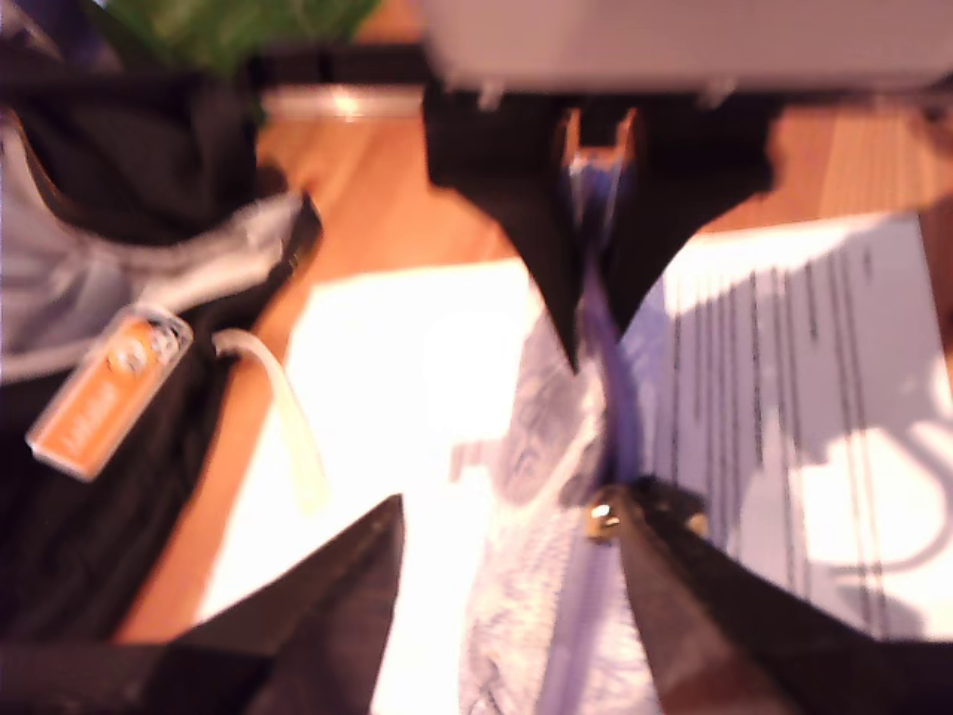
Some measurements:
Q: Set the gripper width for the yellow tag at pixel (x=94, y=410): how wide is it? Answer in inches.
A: 1.7
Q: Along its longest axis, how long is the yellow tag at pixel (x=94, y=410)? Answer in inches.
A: 4.1
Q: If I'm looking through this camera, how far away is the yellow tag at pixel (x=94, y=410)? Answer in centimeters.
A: 38.4
